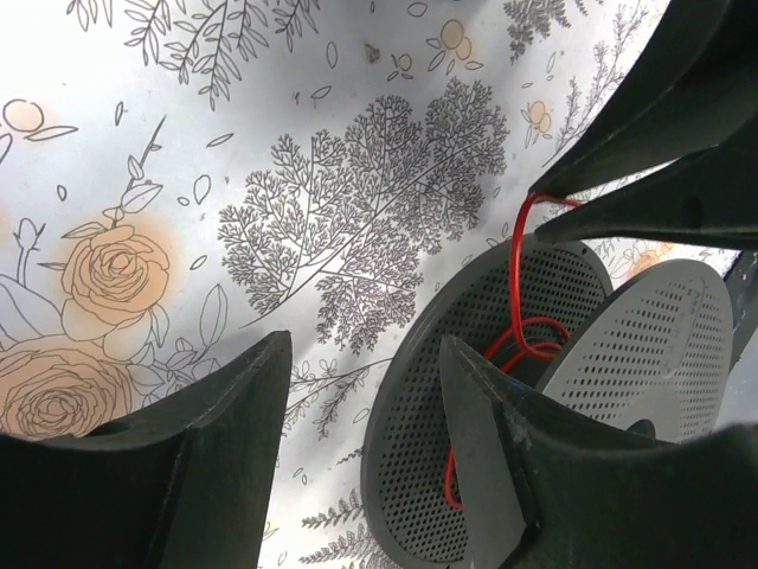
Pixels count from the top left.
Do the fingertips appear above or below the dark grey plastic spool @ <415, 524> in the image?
above
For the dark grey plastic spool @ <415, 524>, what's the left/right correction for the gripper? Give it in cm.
right: 2.4
